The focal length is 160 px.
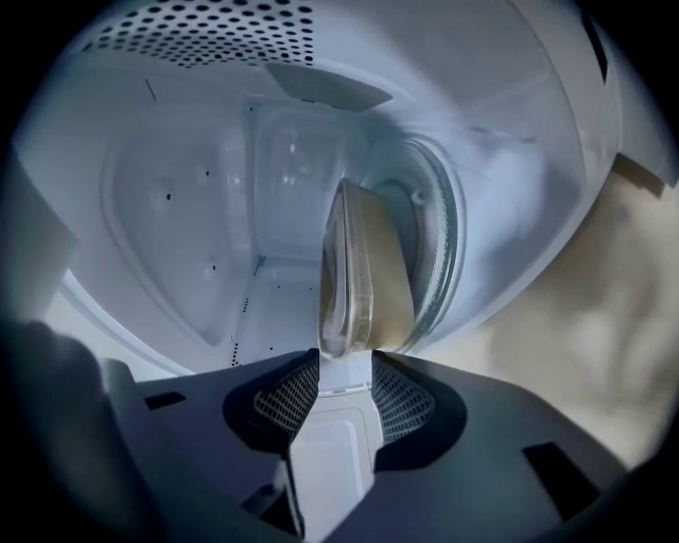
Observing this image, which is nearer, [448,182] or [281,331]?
[448,182]

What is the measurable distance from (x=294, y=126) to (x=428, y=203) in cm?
21.1

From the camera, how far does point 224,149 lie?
141mm

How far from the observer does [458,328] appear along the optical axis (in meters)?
0.086

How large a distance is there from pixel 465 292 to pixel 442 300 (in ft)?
0.050

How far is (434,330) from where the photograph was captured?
0.310ft

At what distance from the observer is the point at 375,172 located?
0.639 feet

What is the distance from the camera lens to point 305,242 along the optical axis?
0.329 m

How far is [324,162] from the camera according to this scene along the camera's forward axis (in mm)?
232

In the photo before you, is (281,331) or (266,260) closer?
(281,331)

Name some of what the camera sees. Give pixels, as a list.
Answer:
- glass turntable [446,232]
- food container [362,264]

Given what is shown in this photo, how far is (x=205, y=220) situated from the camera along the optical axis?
152 mm

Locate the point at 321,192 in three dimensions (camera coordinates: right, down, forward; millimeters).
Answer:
(-37, -144, 269)

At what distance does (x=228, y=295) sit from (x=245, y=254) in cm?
9.1

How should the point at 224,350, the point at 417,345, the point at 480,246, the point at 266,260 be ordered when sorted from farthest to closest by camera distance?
1. the point at 266,260
2. the point at 224,350
3. the point at 417,345
4. the point at 480,246

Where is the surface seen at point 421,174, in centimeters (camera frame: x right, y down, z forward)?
(6.4, -8.0, 11.1)

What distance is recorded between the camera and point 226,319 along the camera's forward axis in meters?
0.191

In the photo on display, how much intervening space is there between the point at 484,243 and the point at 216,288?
10.96 inches
